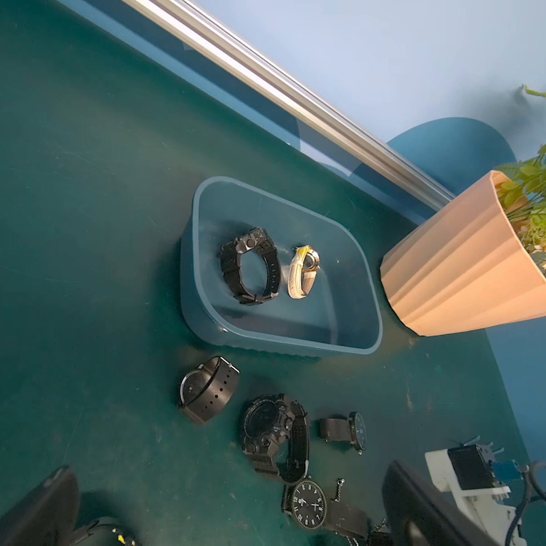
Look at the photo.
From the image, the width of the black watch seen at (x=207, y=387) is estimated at 5.1 centimeters.
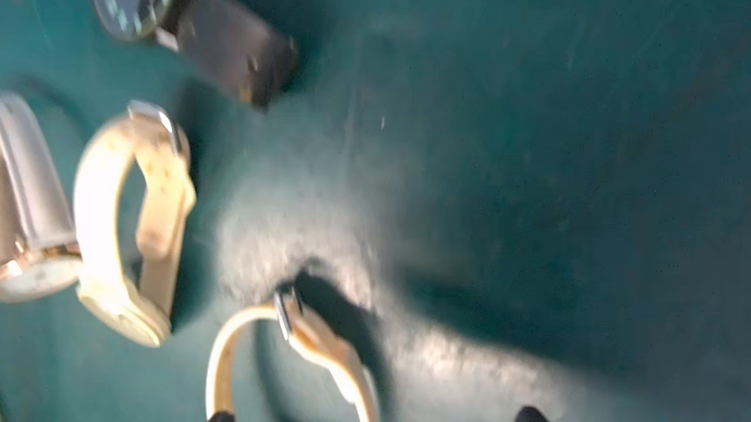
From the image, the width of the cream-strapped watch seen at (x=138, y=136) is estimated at 3.6 centimeters.
